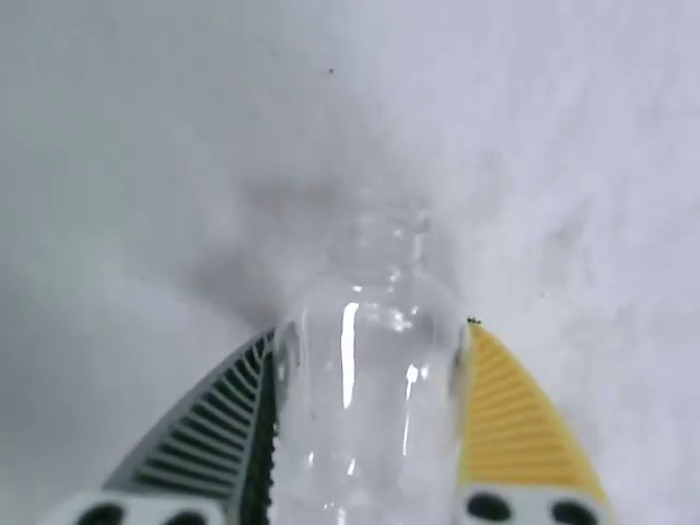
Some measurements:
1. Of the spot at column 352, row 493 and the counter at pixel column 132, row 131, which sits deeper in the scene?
The spot at column 352, row 493 is farther.
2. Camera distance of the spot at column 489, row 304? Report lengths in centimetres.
The depth is 13.0 centimetres.
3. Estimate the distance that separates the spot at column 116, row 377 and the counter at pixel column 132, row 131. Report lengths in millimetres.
66 millimetres or so.
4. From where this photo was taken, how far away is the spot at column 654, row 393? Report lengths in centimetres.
14.1 centimetres from the camera.
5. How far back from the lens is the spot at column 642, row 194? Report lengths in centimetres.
12.1 centimetres, roughly.
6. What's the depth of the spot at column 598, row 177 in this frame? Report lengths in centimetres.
I'd estimate 11.9 centimetres.
